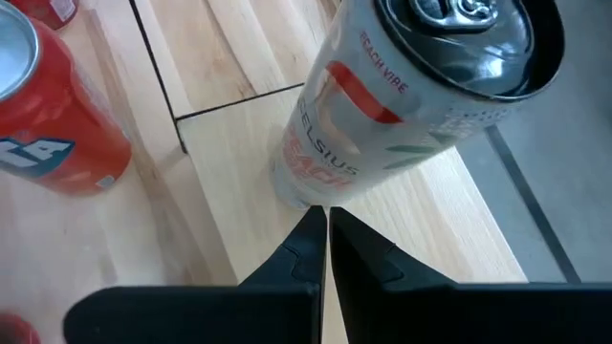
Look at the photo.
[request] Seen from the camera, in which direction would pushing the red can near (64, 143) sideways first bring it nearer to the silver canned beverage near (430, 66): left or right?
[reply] Right.
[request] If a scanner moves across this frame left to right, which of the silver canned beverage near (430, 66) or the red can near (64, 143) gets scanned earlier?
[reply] The red can.
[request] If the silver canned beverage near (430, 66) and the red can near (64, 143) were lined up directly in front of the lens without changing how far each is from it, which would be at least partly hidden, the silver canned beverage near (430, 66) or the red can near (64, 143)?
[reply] The red can.
